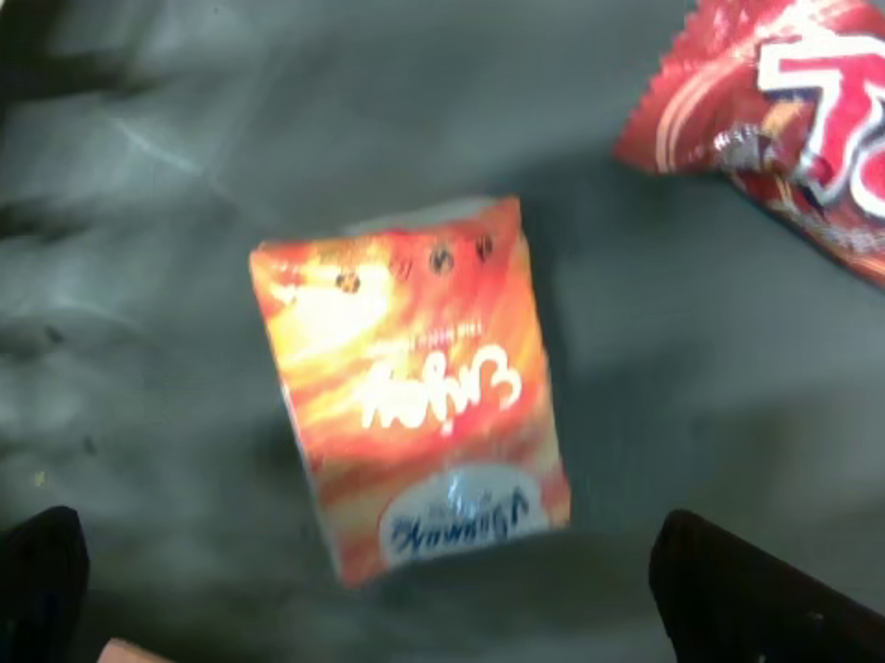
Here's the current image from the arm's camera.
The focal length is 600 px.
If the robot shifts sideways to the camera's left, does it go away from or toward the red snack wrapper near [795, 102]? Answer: away from
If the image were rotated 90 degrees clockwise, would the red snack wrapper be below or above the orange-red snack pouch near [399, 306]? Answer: below
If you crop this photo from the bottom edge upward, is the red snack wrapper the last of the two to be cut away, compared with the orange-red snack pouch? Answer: yes
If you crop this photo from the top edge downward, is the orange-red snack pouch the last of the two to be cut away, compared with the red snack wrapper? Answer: yes
